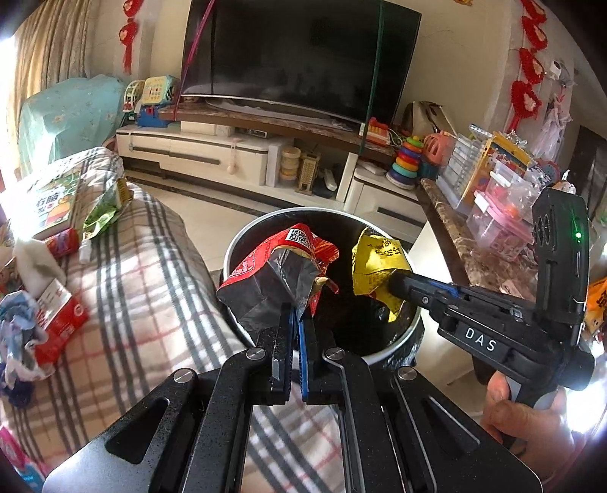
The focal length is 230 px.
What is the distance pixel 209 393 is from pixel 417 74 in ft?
4.636

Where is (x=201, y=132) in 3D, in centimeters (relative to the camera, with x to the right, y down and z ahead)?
(-47.5, -61.1, 105.1)

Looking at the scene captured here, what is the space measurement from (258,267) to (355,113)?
3.586 feet

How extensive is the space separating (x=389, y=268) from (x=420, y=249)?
0.678 meters

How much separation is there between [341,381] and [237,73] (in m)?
1.348

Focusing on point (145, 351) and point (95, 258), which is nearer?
point (145, 351)

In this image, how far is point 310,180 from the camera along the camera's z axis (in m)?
1.103

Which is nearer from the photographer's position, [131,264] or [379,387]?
[379,387]

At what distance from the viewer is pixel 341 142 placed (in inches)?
35.69

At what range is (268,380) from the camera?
71 mm

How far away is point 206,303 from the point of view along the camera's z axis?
0.191 m

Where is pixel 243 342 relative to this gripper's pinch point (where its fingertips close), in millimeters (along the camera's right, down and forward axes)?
(-40, 41, 49)

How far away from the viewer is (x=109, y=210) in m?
0.234

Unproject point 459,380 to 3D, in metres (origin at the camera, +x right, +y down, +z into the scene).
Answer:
(0.387, 0.303, 0.376)

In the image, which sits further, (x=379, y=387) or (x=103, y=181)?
(x=103, y=181)

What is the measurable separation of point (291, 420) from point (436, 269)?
0.633 meters

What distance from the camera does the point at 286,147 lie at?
3.453 ft

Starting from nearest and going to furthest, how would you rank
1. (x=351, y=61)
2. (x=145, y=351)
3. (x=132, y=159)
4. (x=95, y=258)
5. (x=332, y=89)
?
(x=145, y=351) < (x=95, y=258) < (x=351, y=61) < (x=332, y=89) < (x=132, y=159)

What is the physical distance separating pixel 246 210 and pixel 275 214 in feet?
2.966

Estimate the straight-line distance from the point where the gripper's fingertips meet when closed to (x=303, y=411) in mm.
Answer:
86

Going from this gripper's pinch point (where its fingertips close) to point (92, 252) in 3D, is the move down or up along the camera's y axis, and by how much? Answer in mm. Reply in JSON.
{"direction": "up", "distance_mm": 31}

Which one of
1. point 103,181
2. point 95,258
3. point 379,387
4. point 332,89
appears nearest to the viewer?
point 379,387

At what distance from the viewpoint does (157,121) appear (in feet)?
3.546

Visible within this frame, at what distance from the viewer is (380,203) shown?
979 millimetres

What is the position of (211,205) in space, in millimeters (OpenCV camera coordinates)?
(-414, -224, 1129)

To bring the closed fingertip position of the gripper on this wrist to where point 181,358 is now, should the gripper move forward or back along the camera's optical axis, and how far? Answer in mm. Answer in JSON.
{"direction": "forward", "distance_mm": 23}

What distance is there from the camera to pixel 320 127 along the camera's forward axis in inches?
37.73
